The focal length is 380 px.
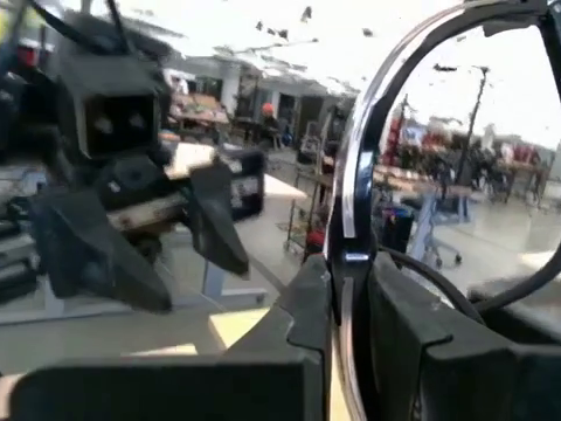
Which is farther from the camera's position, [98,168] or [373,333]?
[98,168]

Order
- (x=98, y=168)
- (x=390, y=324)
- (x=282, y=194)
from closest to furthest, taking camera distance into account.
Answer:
(x=390, y=324)
(x=98, y=168)
(x=282, y=194)

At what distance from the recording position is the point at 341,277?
0.10 metres

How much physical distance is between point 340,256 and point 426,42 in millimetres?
59

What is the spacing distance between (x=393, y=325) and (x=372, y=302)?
1.4 centimetres

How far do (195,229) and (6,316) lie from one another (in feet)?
7.53

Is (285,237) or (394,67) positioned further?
(285,237)

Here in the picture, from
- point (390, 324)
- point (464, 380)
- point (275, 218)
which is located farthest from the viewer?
point (275, 218)

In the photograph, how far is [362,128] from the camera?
0.305 feet

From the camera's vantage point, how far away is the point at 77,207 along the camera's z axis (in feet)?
0.64

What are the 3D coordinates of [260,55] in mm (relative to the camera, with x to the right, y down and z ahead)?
(-254, -1995, 4885)

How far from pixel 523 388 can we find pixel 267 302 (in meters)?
2.56

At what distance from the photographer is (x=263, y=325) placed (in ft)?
0.21

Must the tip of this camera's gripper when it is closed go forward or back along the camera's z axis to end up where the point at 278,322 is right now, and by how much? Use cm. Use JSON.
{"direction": "back", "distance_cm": 4.2}

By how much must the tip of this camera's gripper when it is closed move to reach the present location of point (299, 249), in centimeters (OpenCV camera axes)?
(16.6, 34.2, 338.3)

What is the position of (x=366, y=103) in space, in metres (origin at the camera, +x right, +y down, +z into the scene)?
(0.022, -0.027, 0.094)

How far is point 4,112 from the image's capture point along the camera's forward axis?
0.876 feet

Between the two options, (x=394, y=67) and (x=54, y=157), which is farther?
(x=54, y=157)

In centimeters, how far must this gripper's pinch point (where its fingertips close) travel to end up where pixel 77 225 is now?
14.4

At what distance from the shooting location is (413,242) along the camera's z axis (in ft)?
11.03

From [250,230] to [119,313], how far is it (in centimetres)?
182.7

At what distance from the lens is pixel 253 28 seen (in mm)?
4802

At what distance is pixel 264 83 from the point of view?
16.319ft

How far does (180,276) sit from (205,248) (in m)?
2.61

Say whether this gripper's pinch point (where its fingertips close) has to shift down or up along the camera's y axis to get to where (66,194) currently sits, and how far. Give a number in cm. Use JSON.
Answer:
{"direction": "up", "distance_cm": 2.6}

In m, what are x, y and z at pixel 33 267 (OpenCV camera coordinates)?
(-0.131, 0.030, 0.209)

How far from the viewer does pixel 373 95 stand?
0.306ft
